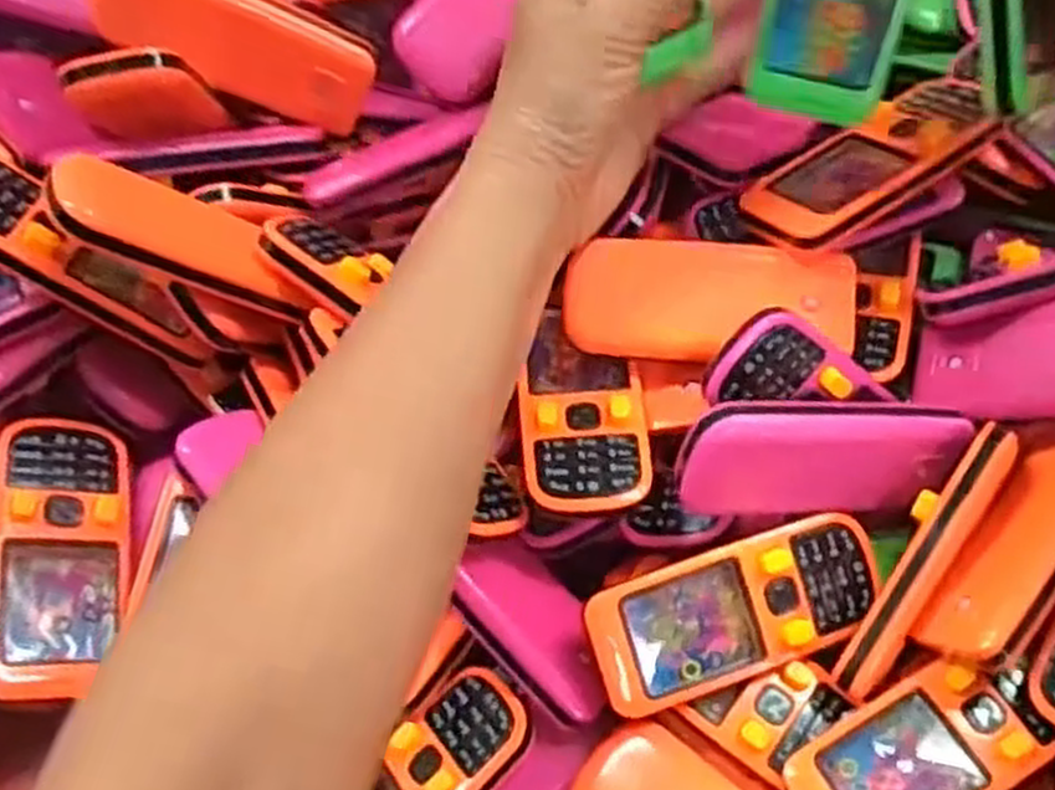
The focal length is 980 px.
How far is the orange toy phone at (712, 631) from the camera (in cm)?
34.1
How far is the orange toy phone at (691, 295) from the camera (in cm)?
35.8
